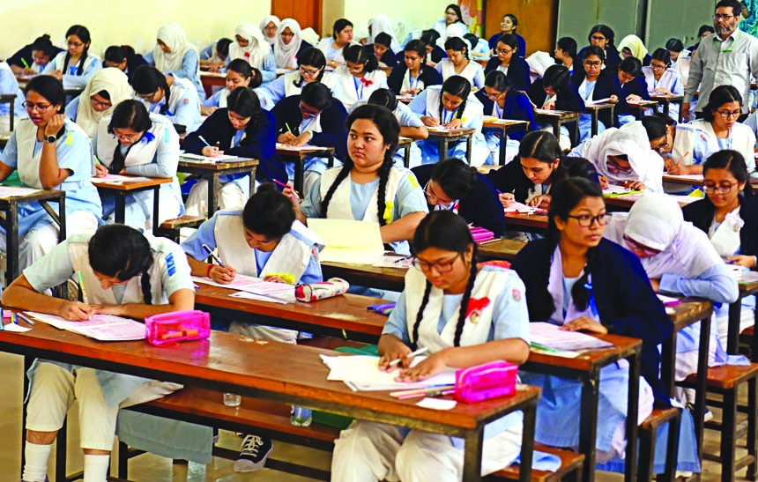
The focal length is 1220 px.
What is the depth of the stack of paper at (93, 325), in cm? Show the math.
Endpoints: (36, 320), (145, 325)
True size ≈ 28.6 cm
Size in pixels = √((145 − 36)² + (325 − 320)²) = 109 px
Depth = focal length × true size ÷ size in pixels = 1220 × 28.6 ÷ 109 = 320.1 cm
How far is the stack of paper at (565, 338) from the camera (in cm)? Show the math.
Endpoints: (529, 333), (612, 345)
True size ≈ 22.1 cm
Size in pixels = √((612 − 529)² + (345 − 333)²) = 84 px
Depth = focal length × true size ÷ size in pixels = 1220 × 22.1 ÷ 84 = 321.0 cm
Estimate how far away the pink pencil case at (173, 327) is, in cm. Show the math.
Endpoints: (145, 332), (210, 322)
True size ≈ 16.7 cm
Size in pixels = √((210 − 145)² + (332 − 322)²) = 66 px
Depth = focal length × true size ÷ size in pixels = 1220 × 16.7 ÷ 66 = 308.7 cm
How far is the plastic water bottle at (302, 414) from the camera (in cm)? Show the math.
Endpoints: (290, 416), (312, 416)
True size ≈ 6.0 cm
Size in pixels = 312 − 290 = 22 px
Depth = focal length × true size ÷ size in pixels = 1220 × 6.0 ÷ 22 = 332.7 cm
